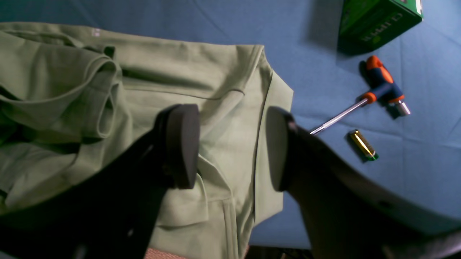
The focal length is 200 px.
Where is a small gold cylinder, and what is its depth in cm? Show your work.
Location: (362, 144)
Endpoints: (351, 131), (375, 159)
Size in the image = √((375 - 351)² + (159 - 131)²) = 37 px
True size ≈ 5.1 cm
Distance from the camera = focal length · true size / size in the image = 200 · 5.1 / 37 = 27.6 cm
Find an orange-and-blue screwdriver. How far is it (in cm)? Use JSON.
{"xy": [382, 88], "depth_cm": 29.4}
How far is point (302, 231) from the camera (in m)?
0.239
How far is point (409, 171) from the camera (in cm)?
29.7
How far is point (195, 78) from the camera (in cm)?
23.4
